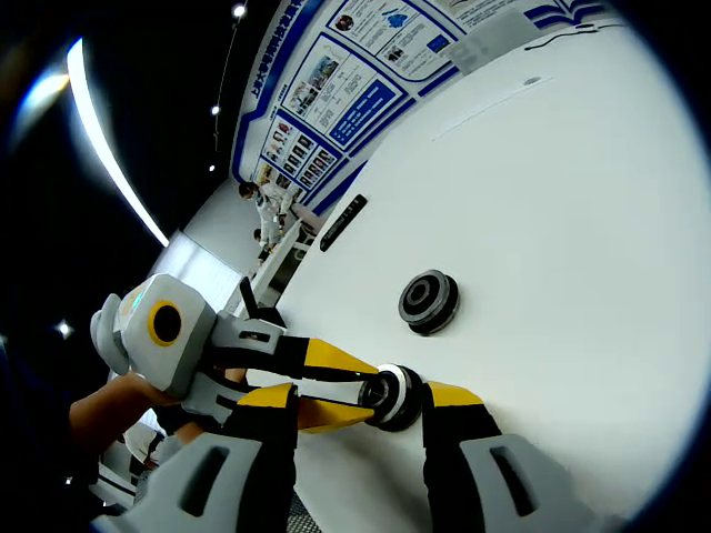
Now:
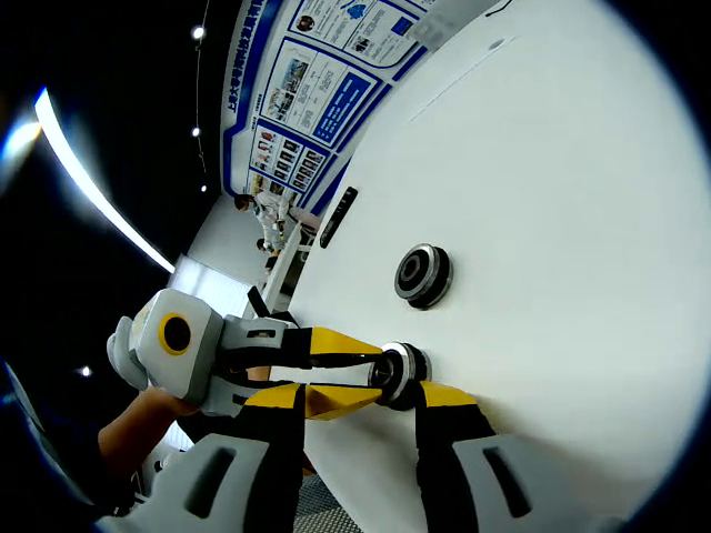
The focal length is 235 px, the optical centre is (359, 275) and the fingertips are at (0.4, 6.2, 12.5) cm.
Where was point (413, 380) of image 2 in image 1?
[408, 403]
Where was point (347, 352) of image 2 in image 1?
[342, 368]
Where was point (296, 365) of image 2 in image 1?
[285, 373]
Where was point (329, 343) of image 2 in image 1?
[325, 357]
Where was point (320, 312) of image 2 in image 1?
[313, 317]
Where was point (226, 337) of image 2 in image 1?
[216, 333]
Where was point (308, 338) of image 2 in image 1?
[303, 348]
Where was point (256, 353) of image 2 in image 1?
[245, 355]
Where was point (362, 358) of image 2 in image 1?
[357, 376]
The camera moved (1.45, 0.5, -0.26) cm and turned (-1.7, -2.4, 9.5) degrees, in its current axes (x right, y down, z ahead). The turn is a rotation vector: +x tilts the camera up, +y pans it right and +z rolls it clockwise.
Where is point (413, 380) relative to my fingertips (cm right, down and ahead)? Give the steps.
In image 1: (408, 403)
Lens distortion: too large to triangulate
Depth ≈ 12.1 cm
Right of the camera ≈ 3.0 cm
Down from the camera ≈ 5.9 cm
From the fingertips = (right, down, depth) − fingertips = (3.0, 5.9, 12.1) − (0.4, 6.2, 12.5) = (2.6, -0.3, -0.4) cm
Is that point where the fingertips would close? maybe
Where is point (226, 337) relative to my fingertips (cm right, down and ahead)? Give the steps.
In image 1: (216, 333)
Lens distortion: too large to triangulate
Depth ≈ 15.8 cm
Right of the camera ≈ -10.5 cm
Down from the camera ≈ 4.8 cm
From the fingertips = (right, down, depth) − fingertips = (-10.5, 4.8, 15.8) − (0.4, 6.2, 12.5) = (-10.9, -1.4, 3.3) cm
Is that point where the fingertips would close? no
